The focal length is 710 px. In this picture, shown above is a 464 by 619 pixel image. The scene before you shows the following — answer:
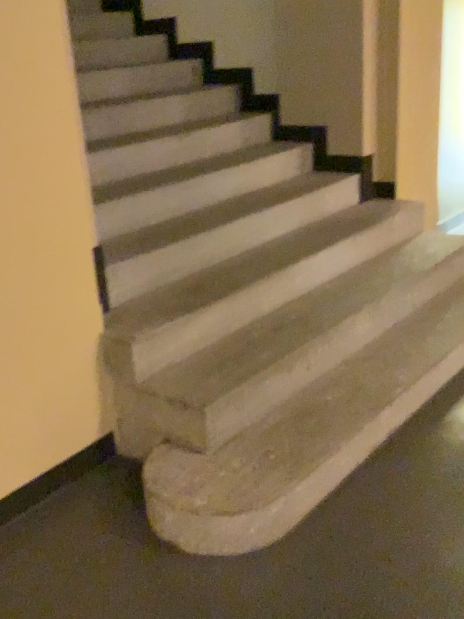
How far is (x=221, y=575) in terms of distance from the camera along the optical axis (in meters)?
1.96

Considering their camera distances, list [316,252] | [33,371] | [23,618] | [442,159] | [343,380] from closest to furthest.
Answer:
[23,618]
[33,371]
[343,380]
[316,252]
[442,159]

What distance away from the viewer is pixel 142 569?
6.58 feet

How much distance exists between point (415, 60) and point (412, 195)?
0.77 meters

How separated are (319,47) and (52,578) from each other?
2.90 meters

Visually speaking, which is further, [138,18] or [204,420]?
[138,18]

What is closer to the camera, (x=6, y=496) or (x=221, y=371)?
(x=6, y=496)

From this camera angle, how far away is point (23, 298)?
2147 mm

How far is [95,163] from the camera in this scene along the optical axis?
3.34m

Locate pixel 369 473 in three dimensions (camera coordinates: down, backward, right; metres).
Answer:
(0.54, -2.36, 0.45)

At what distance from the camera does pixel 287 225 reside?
11.1 feet

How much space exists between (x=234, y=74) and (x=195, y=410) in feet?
8.70

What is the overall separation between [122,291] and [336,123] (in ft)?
6.00

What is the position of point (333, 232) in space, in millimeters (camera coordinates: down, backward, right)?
(-385, -3543, 506)

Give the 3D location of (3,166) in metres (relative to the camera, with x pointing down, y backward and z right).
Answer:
(-0.41, -2.00, -0.65)

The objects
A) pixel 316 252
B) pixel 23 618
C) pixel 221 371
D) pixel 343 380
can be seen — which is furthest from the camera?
pixel 316 252

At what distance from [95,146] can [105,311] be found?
1.39 metres

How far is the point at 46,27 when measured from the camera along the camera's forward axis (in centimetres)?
208

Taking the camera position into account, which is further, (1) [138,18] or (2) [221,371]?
(1) [138,18]

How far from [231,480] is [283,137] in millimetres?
2391

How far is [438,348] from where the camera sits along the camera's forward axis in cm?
291

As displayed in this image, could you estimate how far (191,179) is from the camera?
3485 millimetres

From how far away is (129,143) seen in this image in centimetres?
363
